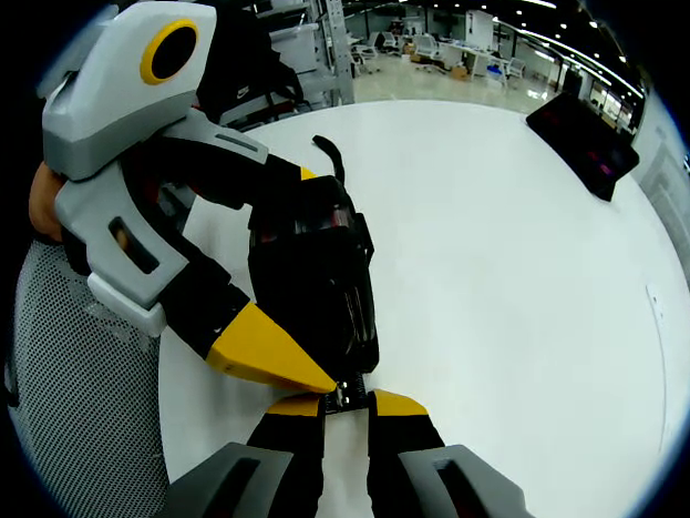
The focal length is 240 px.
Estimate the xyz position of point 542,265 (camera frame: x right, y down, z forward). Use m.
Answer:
(0.164, 0.002, 0.145)

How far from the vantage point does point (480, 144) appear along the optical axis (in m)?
0.239

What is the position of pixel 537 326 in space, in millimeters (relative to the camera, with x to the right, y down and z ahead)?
(139, 46, 121)

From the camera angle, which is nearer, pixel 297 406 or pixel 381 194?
pixel 297 406

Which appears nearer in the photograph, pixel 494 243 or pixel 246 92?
pixel 494 243

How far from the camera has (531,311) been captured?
12.8 cm

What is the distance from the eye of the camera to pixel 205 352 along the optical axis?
6.1 centimetres

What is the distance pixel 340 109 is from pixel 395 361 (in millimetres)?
389

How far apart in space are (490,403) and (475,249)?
111 mm

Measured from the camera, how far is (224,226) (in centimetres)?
20.6

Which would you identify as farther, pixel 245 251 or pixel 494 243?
pixel 245 251

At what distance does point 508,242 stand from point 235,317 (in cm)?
19.7

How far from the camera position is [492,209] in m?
0.180

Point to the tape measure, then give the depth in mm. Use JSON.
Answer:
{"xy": [311, 270], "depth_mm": 80}

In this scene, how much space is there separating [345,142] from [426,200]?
5.33 inches

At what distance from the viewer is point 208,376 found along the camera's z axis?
0.427 ft

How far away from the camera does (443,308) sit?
0.459 ft

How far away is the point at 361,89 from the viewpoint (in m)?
2.322
